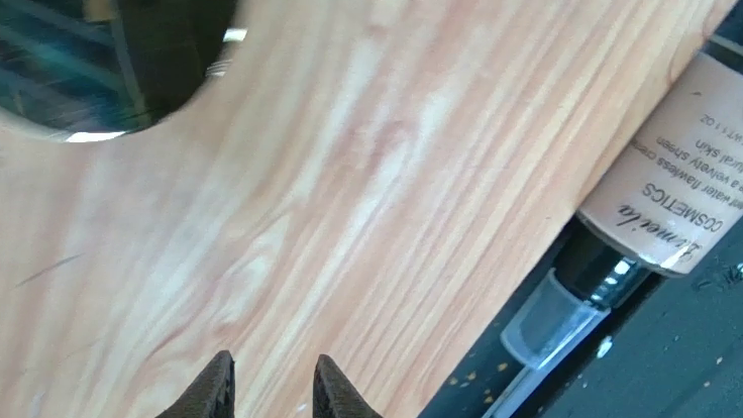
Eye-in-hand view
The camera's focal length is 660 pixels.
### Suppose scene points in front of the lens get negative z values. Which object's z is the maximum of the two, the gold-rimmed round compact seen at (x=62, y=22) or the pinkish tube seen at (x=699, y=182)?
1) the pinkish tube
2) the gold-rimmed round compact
2

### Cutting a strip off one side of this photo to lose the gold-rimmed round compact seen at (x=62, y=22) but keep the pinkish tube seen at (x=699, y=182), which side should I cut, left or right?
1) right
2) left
2

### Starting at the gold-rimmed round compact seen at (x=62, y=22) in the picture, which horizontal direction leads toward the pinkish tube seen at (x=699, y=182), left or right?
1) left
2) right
2

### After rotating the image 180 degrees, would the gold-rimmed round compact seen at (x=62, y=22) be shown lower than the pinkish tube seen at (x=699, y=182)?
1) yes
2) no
1

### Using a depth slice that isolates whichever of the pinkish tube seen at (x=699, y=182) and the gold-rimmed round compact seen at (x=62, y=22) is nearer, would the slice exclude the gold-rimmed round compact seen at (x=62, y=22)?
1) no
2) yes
1

